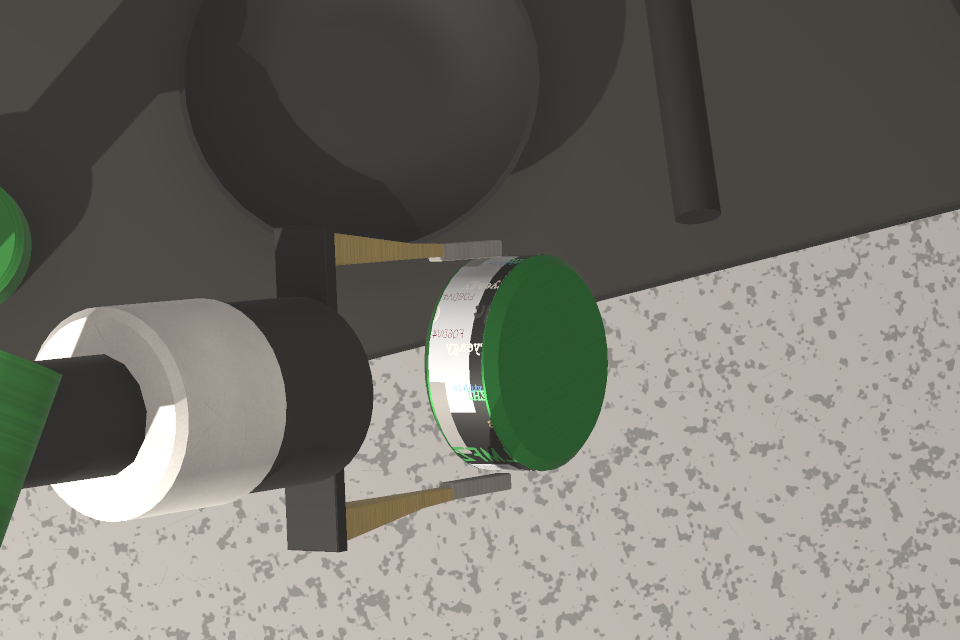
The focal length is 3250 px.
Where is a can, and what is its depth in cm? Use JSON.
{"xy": [516, 362], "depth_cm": 125.2}
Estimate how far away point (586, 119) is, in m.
1.639
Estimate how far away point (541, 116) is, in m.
1.639
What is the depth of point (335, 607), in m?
2.351
